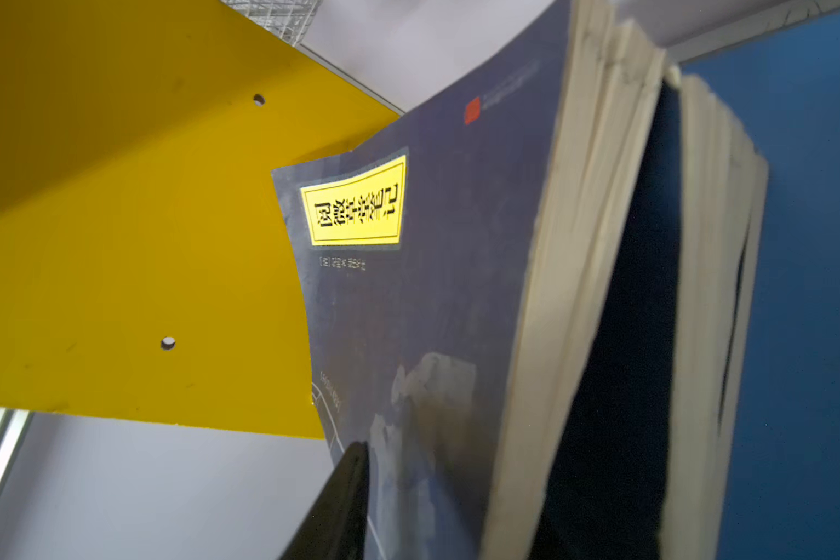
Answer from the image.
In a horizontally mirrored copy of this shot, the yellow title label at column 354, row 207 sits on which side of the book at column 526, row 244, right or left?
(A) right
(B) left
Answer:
(A) right
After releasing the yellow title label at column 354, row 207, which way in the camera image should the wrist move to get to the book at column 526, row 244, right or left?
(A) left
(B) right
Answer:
(B) right
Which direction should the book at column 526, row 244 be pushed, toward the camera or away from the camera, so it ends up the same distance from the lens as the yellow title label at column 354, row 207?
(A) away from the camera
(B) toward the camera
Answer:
(A) away from the camera
